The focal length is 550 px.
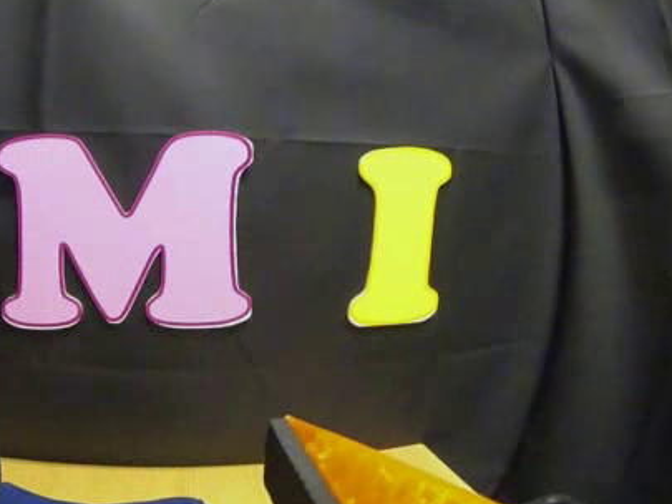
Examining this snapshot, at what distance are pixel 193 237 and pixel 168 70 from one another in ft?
0.89

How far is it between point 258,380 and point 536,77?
0.78 m

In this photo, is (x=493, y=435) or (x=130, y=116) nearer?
(x=130, y=116)

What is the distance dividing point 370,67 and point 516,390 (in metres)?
0.73

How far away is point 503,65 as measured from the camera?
880mm

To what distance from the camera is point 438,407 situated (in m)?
0.94

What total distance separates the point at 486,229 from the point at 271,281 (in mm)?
390

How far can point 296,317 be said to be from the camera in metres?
0.79

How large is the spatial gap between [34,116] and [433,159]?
61.1cm

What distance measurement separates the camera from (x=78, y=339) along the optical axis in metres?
0.68

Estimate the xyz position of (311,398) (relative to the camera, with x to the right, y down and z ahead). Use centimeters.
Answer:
(-2.5, 26.8, 83.8)

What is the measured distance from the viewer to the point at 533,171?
923 millimetres

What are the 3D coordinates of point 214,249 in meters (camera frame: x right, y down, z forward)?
(-0.168, -0.004, 0.723)

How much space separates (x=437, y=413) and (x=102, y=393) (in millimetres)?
592

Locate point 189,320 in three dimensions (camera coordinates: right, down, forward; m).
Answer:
(-0.203, 0.113, 0.729)

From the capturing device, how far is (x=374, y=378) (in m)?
0.87

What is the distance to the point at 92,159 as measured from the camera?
643 millimetres

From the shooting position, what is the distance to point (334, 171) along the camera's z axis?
774mm

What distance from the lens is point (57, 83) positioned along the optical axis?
61.4cm
